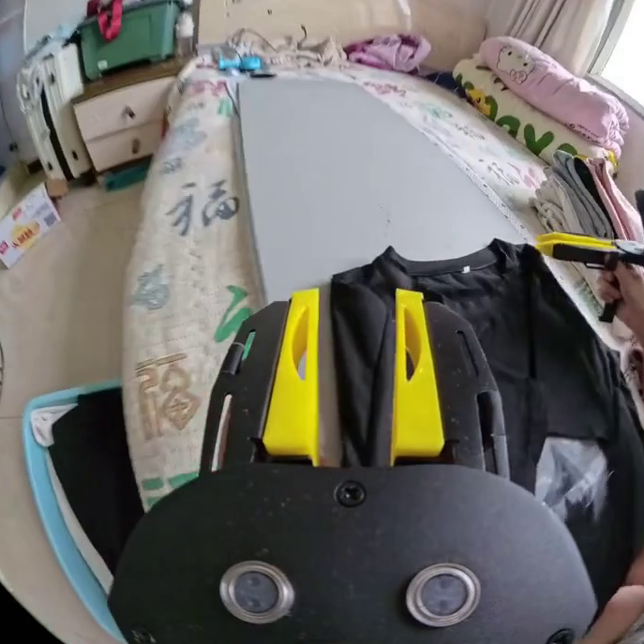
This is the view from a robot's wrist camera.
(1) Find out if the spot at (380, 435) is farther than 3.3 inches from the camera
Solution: yes
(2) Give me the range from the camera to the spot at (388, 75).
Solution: 90.7 centimetres
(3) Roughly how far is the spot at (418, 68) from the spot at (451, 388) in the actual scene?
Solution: 184.5 centimetres
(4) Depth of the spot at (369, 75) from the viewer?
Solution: 85.2 centimetres
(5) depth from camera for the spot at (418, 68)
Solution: 100.9 centimetres
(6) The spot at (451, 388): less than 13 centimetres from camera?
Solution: yes
